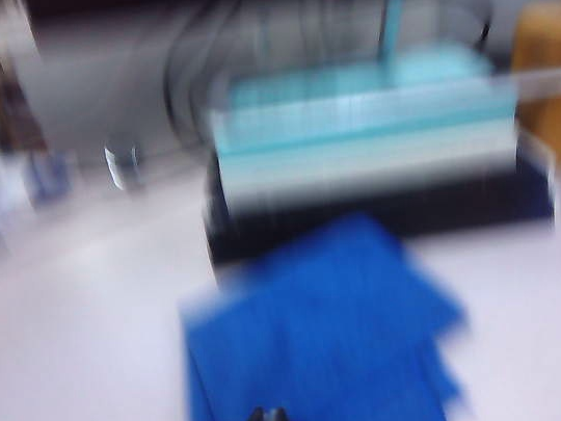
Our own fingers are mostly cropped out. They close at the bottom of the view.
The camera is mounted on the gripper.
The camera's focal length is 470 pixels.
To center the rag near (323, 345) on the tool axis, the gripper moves 1.3 cm to the right and 14.8 cm down.
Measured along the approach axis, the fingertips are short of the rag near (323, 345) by 16.6 cm.
